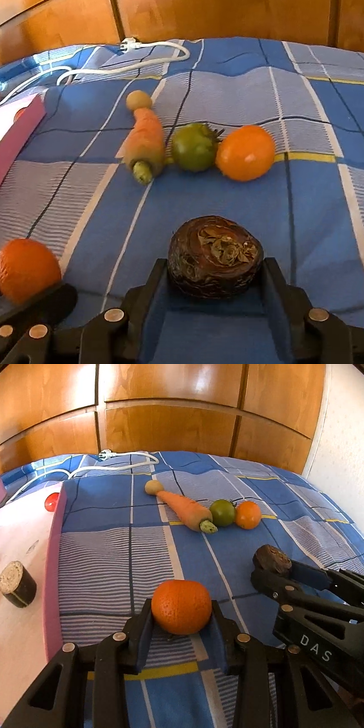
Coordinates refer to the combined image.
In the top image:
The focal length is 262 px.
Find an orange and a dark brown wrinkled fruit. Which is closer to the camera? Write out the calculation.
Orange: at (246, 153), depth ≈ 15.4 cm
Dark brown wrinkled fruit: at (215, 258), depth ≈ 10.5 cm
Depths: 10.5 < 15.4
Answer: dark brown wrinkled fruit
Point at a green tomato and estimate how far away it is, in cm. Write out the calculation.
Pixel: (194, 150)
Opposite edges: (188, 171), (197, 122)
Size in pixels = √((197 - 188)² + (171 - 122)²) = 50 px
True size ≈ 3.3 cm
Distance = focal length × true size / size in pixels = 262 × 3.3 / 50 = 17.3 cm
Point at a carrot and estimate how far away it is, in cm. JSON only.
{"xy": [146, 143], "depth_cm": 16.1}
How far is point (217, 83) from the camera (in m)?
0.265
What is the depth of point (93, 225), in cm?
15.2
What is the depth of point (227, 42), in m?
0.356
